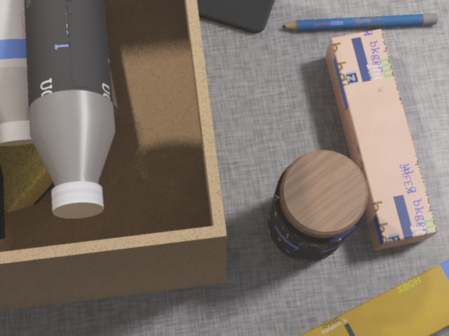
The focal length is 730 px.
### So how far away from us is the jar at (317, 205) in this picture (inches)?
19.7 inches

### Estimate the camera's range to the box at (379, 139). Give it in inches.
23.4 inches

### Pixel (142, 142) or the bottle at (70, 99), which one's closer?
The bottle at (70, 99)

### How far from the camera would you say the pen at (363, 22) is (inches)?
25.8 inches

